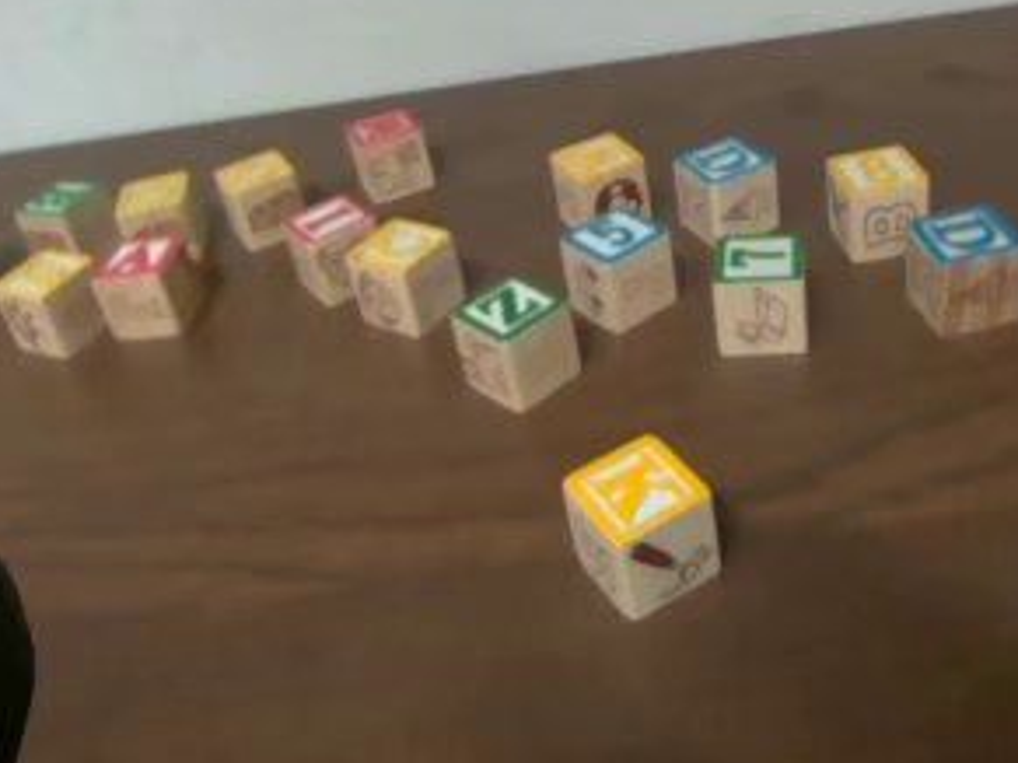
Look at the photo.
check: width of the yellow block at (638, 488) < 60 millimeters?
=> Yes.
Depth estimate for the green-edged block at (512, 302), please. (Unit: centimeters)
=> 38.2 centimeters.
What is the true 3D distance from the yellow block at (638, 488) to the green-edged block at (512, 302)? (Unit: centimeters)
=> 10.0 centimeters.
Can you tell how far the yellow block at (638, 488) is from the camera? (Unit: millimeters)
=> 302 millimeters.
